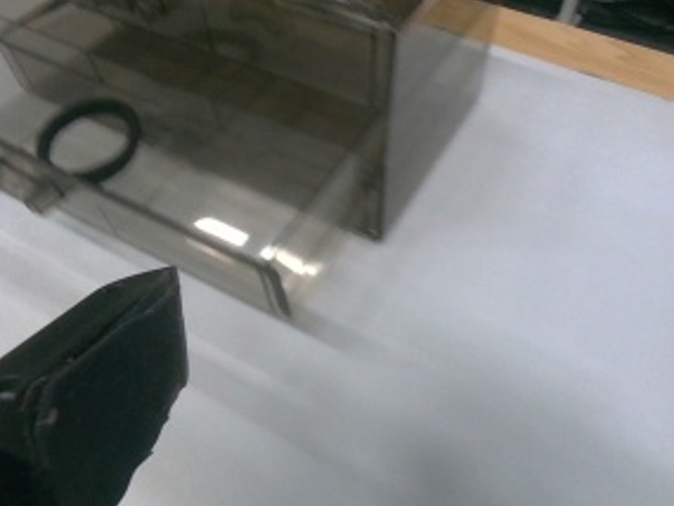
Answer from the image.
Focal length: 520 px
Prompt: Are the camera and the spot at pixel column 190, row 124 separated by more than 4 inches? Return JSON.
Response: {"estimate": true}

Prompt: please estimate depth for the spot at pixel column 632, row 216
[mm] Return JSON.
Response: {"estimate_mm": 249}

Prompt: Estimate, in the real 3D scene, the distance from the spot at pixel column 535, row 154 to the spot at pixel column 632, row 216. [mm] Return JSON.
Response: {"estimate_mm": 61}

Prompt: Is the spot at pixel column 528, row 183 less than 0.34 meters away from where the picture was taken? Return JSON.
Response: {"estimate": true}

